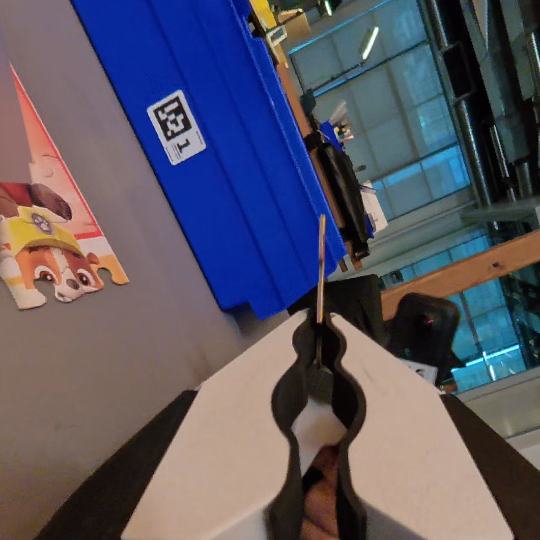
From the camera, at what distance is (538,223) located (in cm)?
377.7

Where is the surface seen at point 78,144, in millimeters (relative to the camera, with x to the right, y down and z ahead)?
(-101, -63, 266)

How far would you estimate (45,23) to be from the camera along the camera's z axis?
29.8 cm

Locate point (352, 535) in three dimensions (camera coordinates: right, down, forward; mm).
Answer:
(15, 49, 65)

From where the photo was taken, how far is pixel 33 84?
9.98 inches

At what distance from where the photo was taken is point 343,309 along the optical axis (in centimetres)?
232.5

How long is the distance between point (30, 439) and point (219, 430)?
0.10 m

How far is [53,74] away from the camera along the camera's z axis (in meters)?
0.28

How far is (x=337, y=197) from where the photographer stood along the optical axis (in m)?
1.59

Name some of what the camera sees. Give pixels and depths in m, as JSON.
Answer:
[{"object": "blue bin", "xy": [177, 79], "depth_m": 0.330}]

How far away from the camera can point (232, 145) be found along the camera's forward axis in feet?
1.05

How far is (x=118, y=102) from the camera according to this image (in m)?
0.35
